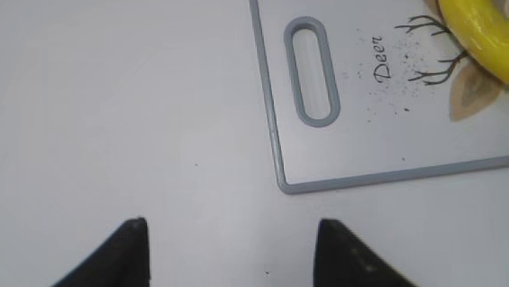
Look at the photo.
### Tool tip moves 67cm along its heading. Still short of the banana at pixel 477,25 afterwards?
no

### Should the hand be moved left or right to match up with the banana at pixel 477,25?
right

